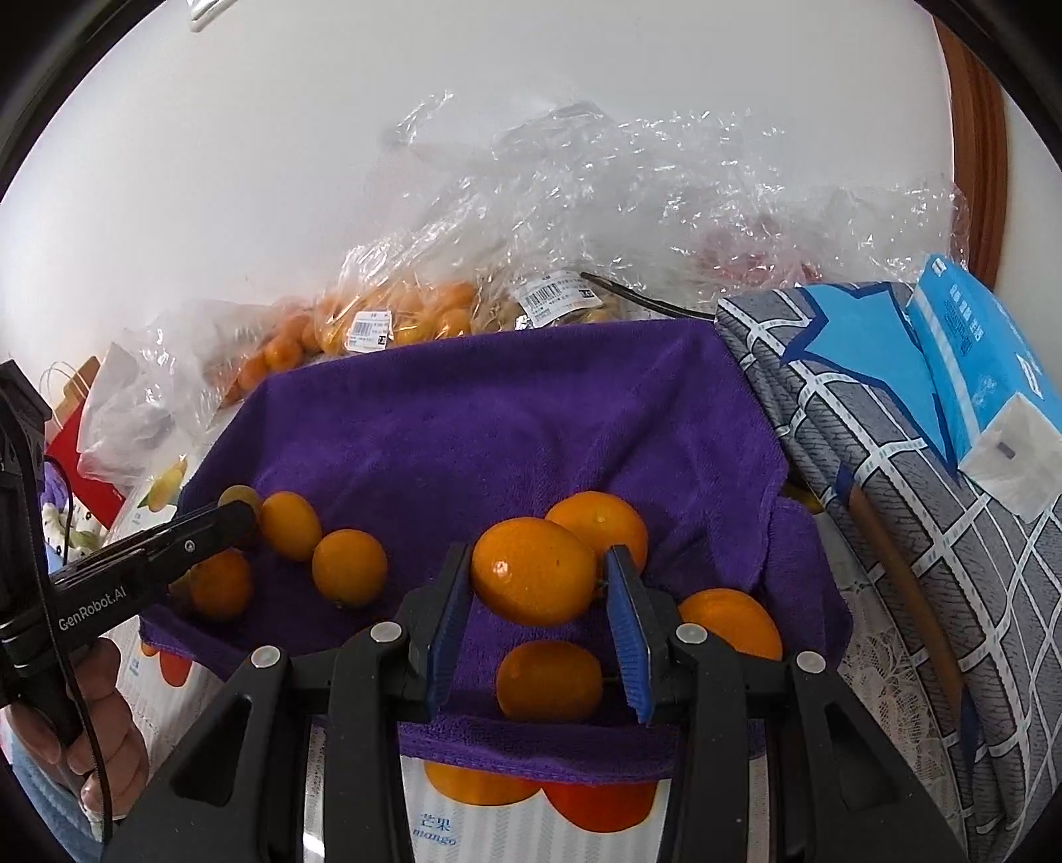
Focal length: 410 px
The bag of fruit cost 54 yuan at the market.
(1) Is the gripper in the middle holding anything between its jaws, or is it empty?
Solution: It appears to be holding an orange fruit between its jaws.
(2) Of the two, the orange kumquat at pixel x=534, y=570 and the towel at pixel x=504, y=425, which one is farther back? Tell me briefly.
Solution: The towel is further.
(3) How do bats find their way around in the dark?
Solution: Many bats use echolocation, making high-pitched calls and listening for the echoes.
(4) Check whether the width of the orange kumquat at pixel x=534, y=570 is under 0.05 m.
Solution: Yep
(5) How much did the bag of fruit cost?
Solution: 54 yuan
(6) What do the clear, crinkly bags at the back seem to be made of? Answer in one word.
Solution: Plastic
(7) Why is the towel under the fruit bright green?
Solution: It isn't green; it's purple.
